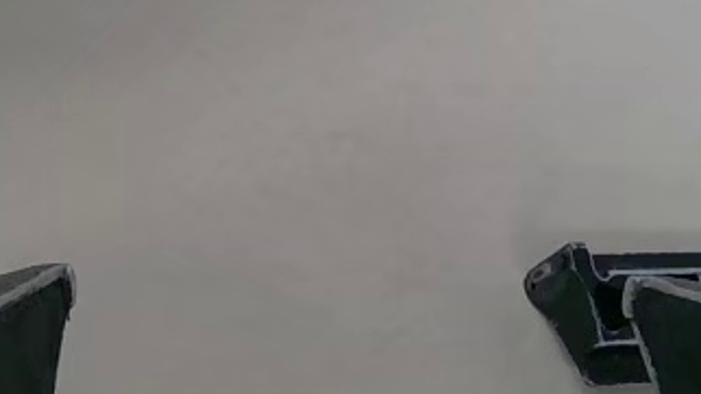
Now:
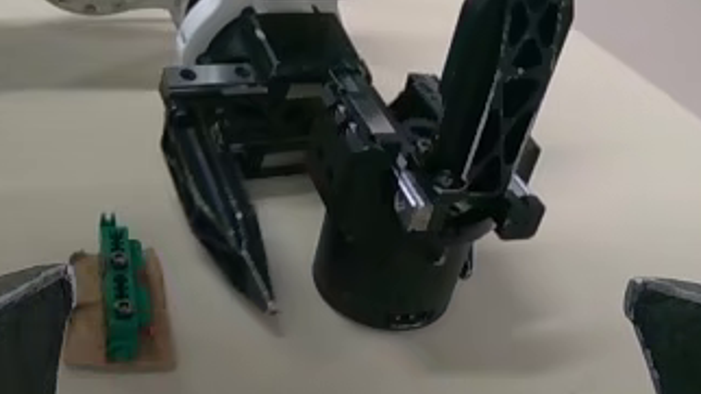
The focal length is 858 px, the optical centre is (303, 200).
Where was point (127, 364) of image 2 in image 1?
out of view
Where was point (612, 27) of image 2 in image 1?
out of view
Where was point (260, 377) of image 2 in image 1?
out of view
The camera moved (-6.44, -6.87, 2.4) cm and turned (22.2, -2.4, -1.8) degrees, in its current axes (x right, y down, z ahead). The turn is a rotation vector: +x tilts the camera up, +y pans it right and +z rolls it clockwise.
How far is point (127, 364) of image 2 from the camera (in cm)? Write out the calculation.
Same point in image 1: out of view, so can't triangulate
Depth by eye ≈ 23.7 cm
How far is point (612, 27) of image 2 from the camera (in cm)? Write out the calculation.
Same point in image 1: out of view, so can't triangulate
Depth by eye ≈ 49.9 cm
